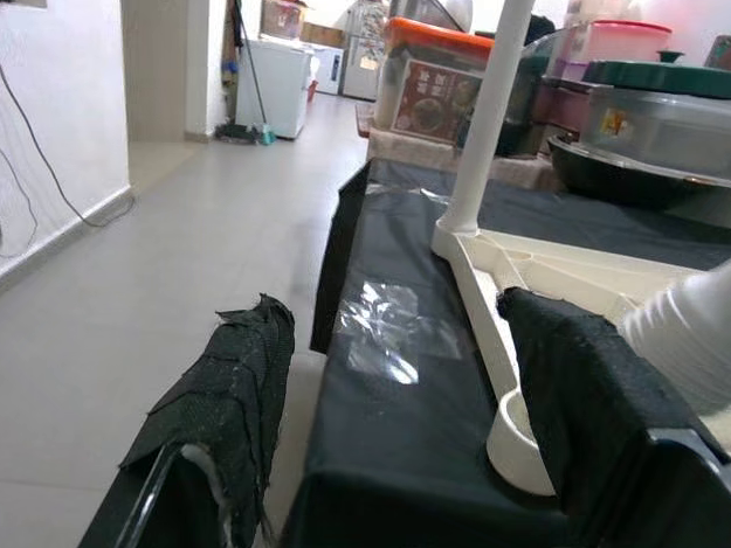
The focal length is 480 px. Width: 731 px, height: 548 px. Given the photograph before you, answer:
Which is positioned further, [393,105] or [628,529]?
[393,105]

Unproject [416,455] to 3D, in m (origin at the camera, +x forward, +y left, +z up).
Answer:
(0.288, -0.031, -0.110)

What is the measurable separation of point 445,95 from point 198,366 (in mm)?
1319

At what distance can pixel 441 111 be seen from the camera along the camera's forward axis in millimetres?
1292

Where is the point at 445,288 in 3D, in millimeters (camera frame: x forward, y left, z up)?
(501, -84, -15)

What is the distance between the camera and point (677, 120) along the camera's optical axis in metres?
0.93

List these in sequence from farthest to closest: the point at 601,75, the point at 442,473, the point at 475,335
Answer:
the point at 601,75, the point at 475,335, the point at 442,473

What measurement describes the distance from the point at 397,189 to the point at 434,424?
54.1 centimetres

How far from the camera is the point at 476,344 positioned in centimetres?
41.3

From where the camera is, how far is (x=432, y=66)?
4.075ft

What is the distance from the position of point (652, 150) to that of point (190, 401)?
111.9 centimetres

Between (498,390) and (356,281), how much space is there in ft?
0.61

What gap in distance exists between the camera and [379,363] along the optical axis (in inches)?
14.33

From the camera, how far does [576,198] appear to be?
3.243 feet

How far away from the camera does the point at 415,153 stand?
130.3 cm

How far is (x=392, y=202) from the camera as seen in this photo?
72.9cm

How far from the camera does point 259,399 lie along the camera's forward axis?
78mm

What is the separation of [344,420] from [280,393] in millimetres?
224

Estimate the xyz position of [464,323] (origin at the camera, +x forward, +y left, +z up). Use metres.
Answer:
(0.443, -0.093, -0.046)

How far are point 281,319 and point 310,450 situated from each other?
0.691ft

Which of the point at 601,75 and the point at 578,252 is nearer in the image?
the point at 578,252

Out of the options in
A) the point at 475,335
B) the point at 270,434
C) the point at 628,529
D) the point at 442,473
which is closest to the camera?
the point at 628,529
